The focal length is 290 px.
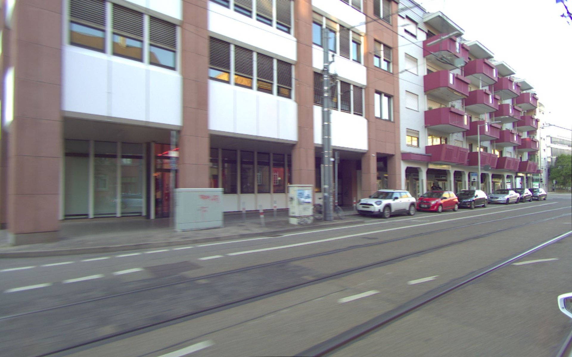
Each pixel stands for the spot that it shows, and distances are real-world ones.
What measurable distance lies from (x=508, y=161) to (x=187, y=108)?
119 feet

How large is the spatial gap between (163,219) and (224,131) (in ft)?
16.2

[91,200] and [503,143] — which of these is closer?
[91,200]

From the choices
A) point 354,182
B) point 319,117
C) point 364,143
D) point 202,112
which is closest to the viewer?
point 202,112

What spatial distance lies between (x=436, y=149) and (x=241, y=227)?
708 inches

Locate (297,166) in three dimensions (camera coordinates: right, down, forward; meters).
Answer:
(0.47, -0.72, 15.21)

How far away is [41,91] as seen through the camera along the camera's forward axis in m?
8.78

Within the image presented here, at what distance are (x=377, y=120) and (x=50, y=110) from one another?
56.2 ft

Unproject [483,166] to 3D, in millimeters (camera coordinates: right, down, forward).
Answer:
(20944, -1507, 31393)

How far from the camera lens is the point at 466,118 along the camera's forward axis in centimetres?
2994

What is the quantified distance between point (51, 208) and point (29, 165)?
133cm

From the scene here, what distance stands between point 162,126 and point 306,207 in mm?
6592

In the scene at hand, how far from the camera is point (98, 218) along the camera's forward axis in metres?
13.7

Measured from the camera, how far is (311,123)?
52.2ft

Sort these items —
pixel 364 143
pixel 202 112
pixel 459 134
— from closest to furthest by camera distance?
pixel 202 112, pixel 364 143, pixel 459 134

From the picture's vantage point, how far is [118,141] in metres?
14.2

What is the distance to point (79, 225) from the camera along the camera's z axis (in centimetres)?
1191

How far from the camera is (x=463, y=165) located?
93.7ft

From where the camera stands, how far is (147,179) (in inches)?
567

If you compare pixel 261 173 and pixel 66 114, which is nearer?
pixel 66 114

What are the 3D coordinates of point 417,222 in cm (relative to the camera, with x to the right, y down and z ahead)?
(575, 181, 1301)

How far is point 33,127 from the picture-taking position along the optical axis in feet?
28.4

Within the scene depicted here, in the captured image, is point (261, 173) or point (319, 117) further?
point (261, 173)
